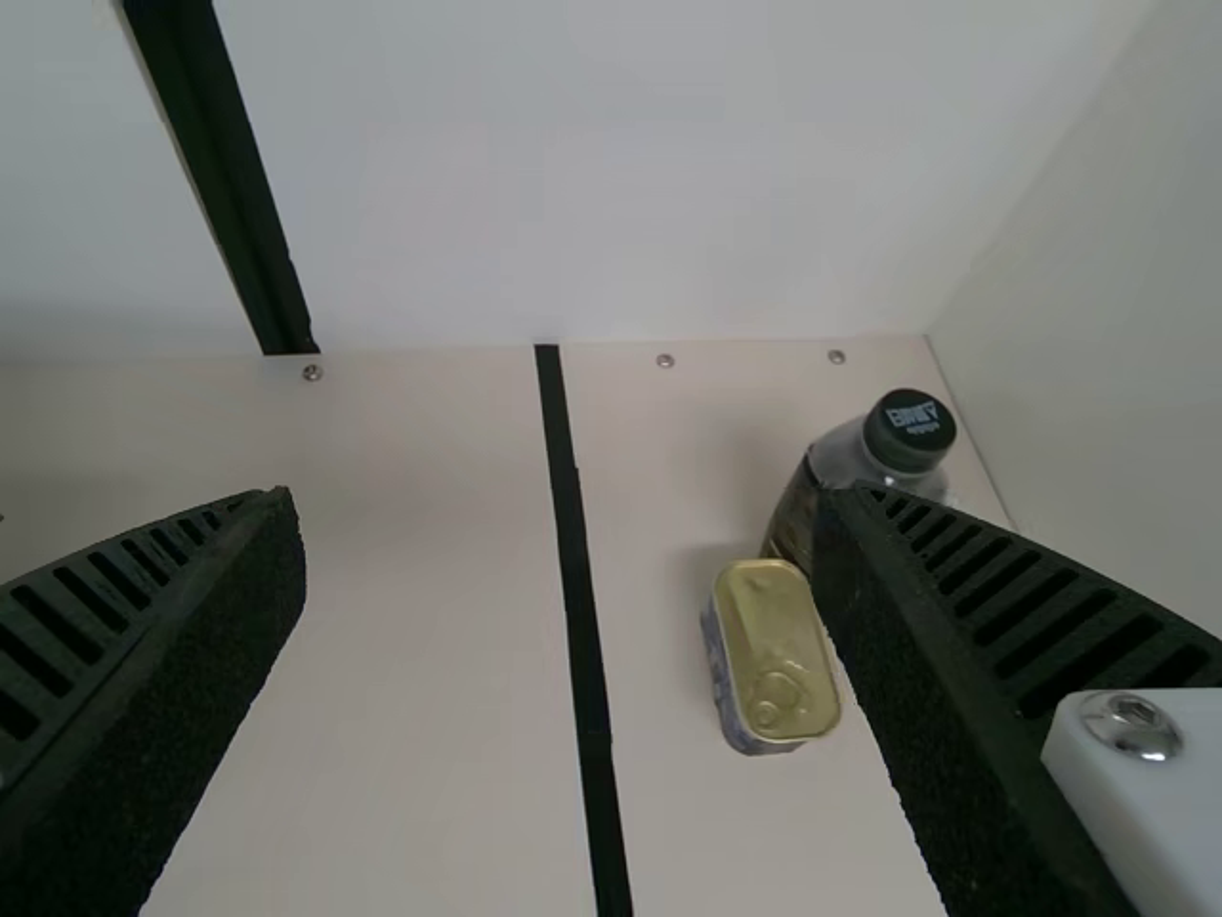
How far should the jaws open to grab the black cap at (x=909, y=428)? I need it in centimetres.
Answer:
Roughly 3.8 centimetres.
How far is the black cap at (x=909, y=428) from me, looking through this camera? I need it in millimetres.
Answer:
Roughly 350 millimetres.
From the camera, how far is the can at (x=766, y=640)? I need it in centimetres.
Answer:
Roughly 40.9 centimetres.
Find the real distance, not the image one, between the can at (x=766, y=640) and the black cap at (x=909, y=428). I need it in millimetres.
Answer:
Roughly 139 millimetres.
